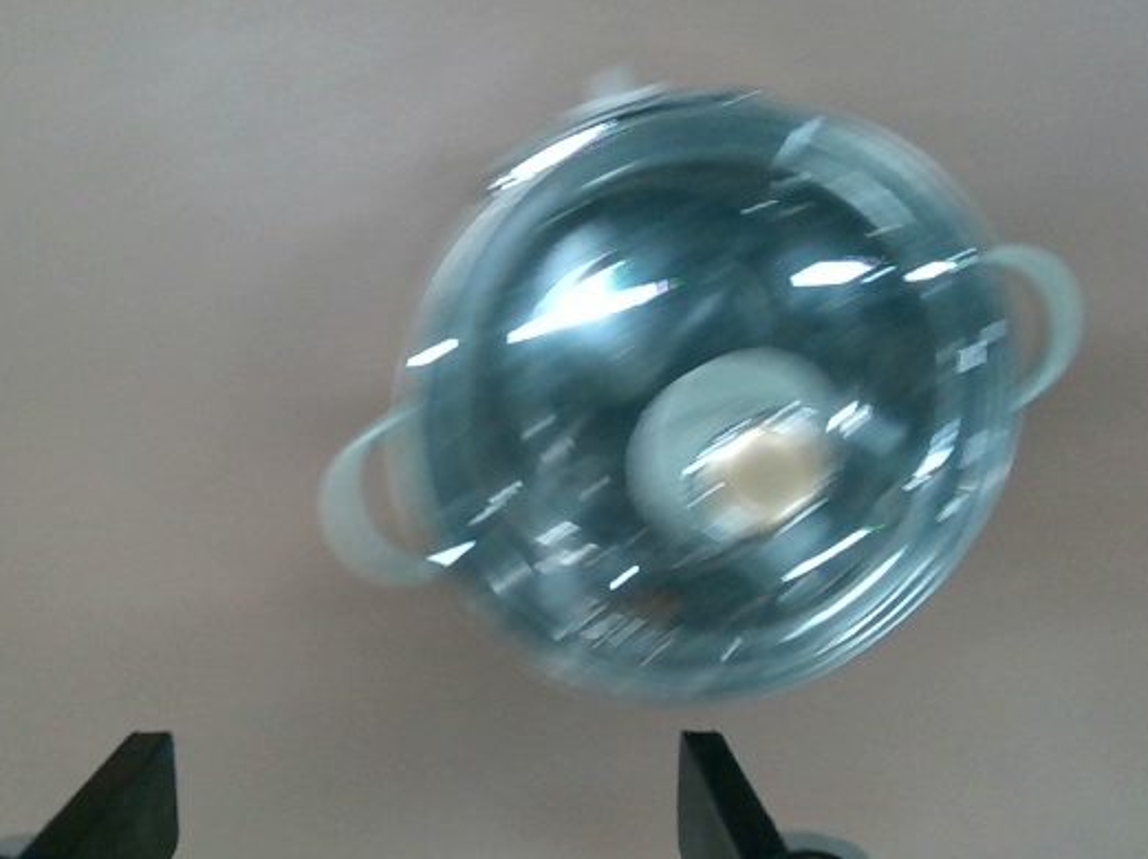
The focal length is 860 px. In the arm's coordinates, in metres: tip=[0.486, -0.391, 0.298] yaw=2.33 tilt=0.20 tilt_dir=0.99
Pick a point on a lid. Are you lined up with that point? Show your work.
Lid: at (708, 373)
Going straight down, the gripper lands at: (434, 455)
Offset right in the image ≈ 0.113 m
Offset up in the image ≈ 0.028 m
Image right, in the arm's axes = (cos(yaw), sin(yaw)) = (cos(2.33), sin(2.33)) = (-0.688, 0.725)
Image up, in the arm's axes = (-sin(yaw), cos(yaw)) = (-0.725, -0.688)
Move = offset right · image right + offset up · image up = 0.113 · (-0.688, 0.725) + 0.028 · (-0.725, -0.688) = (-0.098, 0.063) m
Goal = tip + move = (0.486, -0.391) + (-0.098, 0.063) = (0.388, -0.328) m
Distance to move = √((-0.098)² + 0.063²) = 0.117 m
Lined up (within 0.02 m)? 0.117 ≥ 0.02, so no
